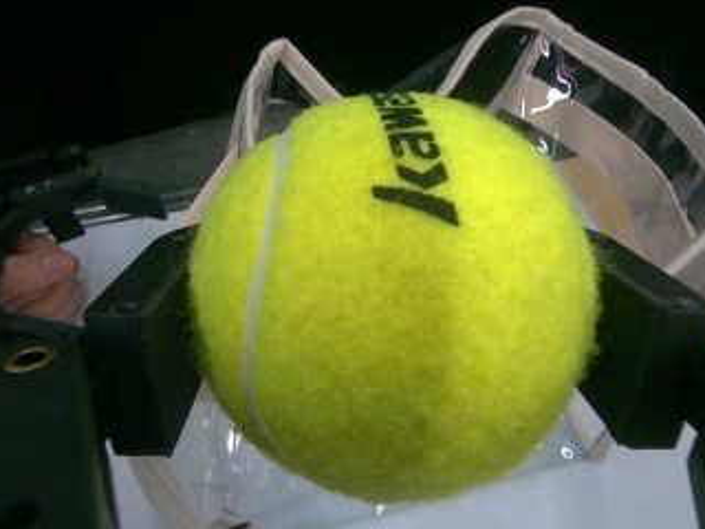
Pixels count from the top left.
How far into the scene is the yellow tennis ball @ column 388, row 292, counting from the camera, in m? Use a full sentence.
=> Measured from the camera, the yellow tennis ball @ column 388, row 292 is 0.062 metres away.
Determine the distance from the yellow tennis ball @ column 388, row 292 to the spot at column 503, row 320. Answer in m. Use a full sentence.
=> The distance from the yellow tennis ball @ column 388, row 292 to the spot at column 503, row 320 is 0.016 metres.
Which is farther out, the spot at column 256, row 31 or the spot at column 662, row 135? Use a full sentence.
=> Checking the spot at column 256, row 31 against the spot at column 662, row 135, the farther from the camera turns out to be the spot at column 256, row 31.
